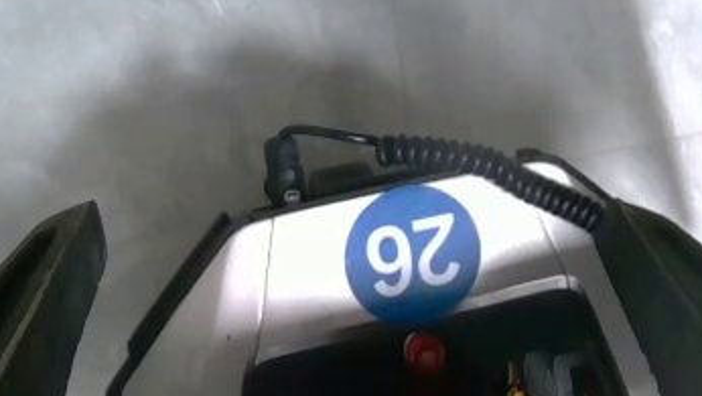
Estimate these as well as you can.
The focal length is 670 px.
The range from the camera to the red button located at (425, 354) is 466 mm.
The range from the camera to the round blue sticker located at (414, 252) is 461 mm.
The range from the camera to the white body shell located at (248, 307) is 435 mm.
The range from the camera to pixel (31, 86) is 578 mm.
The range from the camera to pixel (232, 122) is 629 mm.
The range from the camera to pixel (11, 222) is 594 mm.
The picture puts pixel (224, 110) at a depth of 625 mm.
